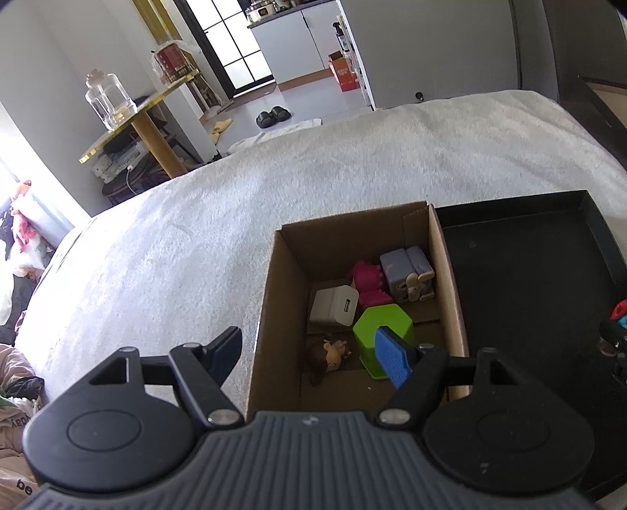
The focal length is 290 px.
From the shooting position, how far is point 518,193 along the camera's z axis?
1.062 feet

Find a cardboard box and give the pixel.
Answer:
(286, 298)

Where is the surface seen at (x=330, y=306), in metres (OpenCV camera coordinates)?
(0.021, 0.040, 0.268)

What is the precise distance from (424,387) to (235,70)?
333.0cm

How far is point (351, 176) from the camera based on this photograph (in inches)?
18.79

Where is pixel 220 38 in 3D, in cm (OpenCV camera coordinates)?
(-90.1, -228.2, 223.2)

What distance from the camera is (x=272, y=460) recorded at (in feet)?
0.15

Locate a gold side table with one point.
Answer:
(133, 122)

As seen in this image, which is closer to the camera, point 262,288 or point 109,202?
point 262,288

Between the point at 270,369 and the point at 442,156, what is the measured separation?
41.7cm

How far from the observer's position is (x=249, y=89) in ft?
8.97

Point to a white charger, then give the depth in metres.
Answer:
(333, 306), 0.263 metres

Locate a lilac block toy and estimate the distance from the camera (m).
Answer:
(408, 279), 0.252 m

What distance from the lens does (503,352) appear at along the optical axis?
0.22 metres

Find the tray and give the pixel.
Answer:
[588, 204]

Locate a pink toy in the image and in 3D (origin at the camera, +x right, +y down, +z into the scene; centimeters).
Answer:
[368, 285], at (5.8, 2.1, 27.3)

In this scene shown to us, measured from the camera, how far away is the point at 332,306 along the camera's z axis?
0.27 meters

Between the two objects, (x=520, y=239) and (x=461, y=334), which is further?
(x=520, y=239)

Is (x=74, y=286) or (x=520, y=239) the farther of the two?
(x=74, y=286)

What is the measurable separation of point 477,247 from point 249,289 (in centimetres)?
29.2

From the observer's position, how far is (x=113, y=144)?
129.0 cm

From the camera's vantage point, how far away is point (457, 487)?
0.04m

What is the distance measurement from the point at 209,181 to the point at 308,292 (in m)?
0.47
